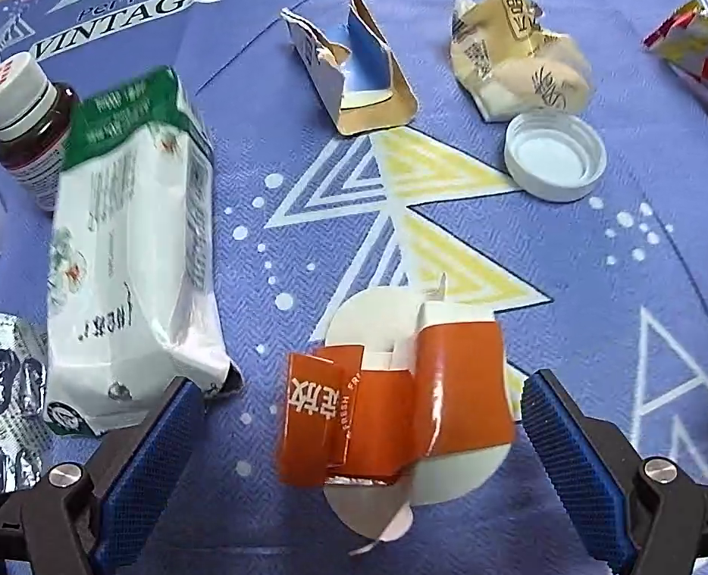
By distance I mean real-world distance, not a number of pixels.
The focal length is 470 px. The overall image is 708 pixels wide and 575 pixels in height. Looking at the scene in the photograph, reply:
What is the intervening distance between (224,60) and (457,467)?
0.713ft

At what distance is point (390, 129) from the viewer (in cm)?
18.2

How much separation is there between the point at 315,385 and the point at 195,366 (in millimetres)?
34

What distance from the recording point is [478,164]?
170mm

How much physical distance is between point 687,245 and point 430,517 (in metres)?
0.135

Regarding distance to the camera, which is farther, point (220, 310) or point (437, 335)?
point (220, 310)

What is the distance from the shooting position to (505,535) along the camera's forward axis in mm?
113

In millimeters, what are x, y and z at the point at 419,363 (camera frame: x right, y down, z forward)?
(15, 17, 105)

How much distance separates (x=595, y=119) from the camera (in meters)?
0.177

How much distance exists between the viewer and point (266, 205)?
17.0cm

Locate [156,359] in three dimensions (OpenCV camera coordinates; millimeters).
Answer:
(-51, 19, 113)

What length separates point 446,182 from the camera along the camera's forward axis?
167 millimetres

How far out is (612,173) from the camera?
0.535ft

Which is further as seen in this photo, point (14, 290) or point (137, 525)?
point (14, 290)

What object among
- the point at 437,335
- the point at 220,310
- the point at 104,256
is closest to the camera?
the point at 437,335

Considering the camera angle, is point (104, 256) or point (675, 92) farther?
point (675, 92)

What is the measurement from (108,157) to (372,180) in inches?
3.88

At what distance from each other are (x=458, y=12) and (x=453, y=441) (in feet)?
0.581

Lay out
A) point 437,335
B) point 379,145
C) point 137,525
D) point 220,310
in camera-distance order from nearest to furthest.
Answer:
point 137,525 < point 437,335 < point 220,310 < point 379,145

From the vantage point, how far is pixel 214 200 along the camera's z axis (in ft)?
0.570

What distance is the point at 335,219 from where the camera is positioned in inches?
6.48

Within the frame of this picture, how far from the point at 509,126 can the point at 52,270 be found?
174mm

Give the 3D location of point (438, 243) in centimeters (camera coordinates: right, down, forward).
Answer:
(2.9, -1.5, 15.6)
